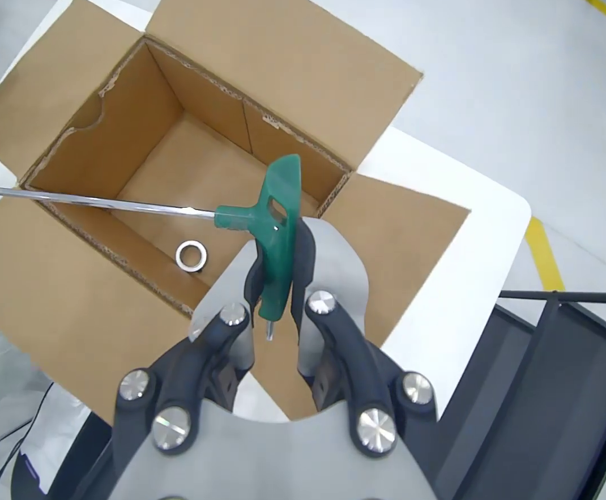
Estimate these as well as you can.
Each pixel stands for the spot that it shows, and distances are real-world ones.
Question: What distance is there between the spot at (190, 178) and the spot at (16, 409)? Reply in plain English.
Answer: ~75.1 cm

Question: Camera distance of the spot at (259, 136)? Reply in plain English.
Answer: That's 35.9 cm.

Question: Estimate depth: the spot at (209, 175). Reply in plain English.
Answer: 43.7 cm, roughly.

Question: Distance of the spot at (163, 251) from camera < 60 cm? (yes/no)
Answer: yes

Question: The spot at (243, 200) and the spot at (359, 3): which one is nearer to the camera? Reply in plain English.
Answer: That's the spot at (243, 200).

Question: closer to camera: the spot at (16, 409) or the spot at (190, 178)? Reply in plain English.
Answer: The spot at (190, 178) is the nearer one.

